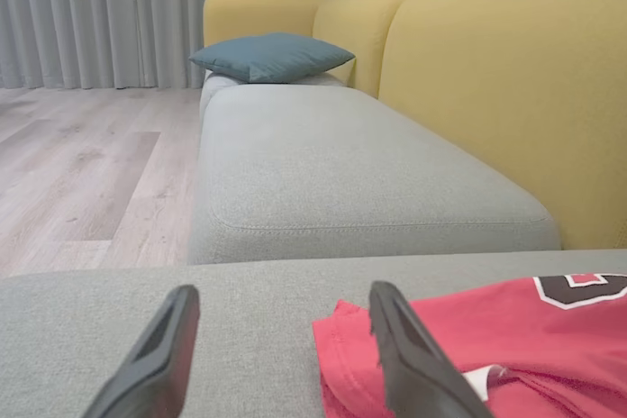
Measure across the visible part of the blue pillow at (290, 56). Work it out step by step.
True size ≈ 61.2 cm
Opposite edges: (195, 63), (350, 53)
Size in the image = sqrt((350 - 195)^2 + (63 - 53)^2) = 155 px
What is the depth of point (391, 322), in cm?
9.0
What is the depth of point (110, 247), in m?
1.217
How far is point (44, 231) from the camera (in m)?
1.281
